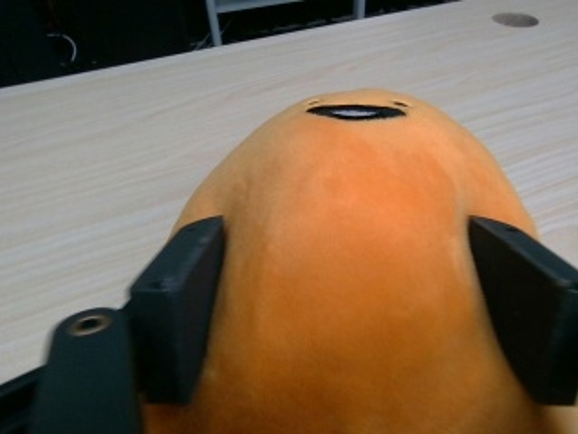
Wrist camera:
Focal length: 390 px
the surface at column 385, row 344 distance from lens (cm) ... 7
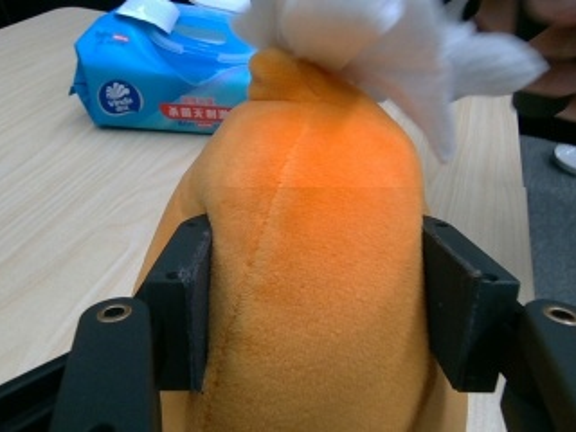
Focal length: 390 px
the orange plush at column 310, row 261 distance from lens (cm) ... 8
